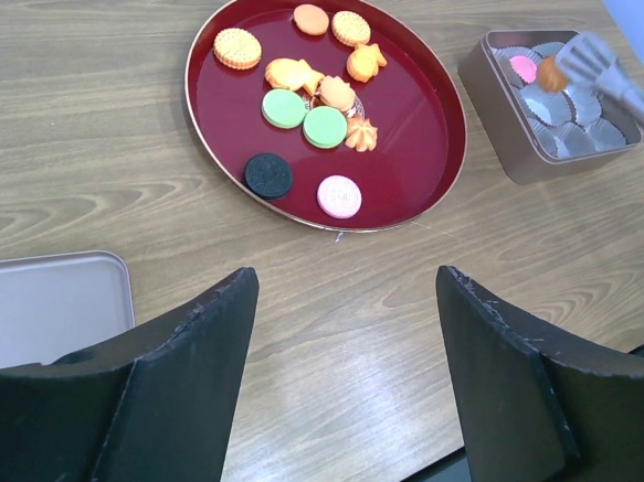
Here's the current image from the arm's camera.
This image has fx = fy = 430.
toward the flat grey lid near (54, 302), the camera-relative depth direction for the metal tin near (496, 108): closer
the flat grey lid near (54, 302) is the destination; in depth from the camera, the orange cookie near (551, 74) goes closer
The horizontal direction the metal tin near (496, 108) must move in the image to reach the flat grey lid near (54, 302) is left.
